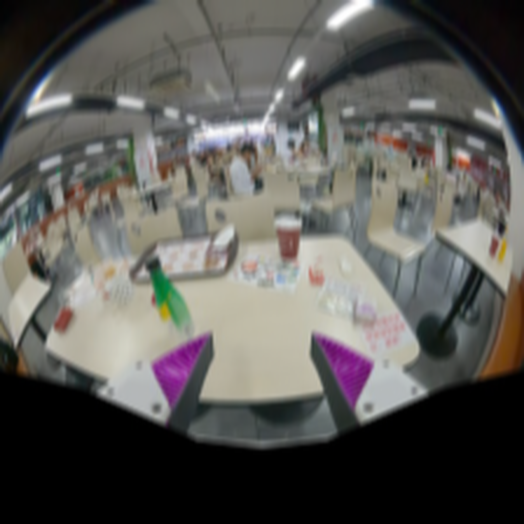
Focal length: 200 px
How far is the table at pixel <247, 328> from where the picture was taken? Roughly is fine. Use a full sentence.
Judging by eye, the table at pixel <247, 328> is 45 centimetres from the camera.
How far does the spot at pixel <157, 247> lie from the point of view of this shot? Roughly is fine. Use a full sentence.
Along the camera's viewing axis, the spot at pixel <157, 247> is 85 centimetres out.
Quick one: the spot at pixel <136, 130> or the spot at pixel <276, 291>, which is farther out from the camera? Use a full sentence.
Out of the spot at pixel <276, 291> and the spot at pixel <136, 130>, the one further from the camera is the spot at pixel <136, 130>.
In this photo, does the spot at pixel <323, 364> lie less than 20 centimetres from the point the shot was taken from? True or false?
true
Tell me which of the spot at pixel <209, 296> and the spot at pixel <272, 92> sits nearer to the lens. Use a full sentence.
Of the two, the spot at pixel <209, 296> and the spot at pixel <272, 92>, the one nearest the camera is the spot at pixel <209, 296>.
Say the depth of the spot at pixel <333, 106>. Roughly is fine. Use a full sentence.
From the viewpoint of this photo, the spot at pixel <333, 106> is 501 centimetres away.
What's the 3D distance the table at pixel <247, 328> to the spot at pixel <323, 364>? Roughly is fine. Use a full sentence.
The distance separating the table at pixel <247, 328> and the spot at pixel <323, 364> is roughly 36 centimetres.
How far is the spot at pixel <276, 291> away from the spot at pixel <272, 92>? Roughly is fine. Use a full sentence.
The Euclidean distance from the spot at pixel <276, 291> to the spot at pixel <272, 92> measures 720 centimetres.
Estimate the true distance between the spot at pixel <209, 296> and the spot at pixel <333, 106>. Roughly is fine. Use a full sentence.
From the spot at pixel <209, 296> to the spot at pixel <333, 106> it is 731 centimetres.
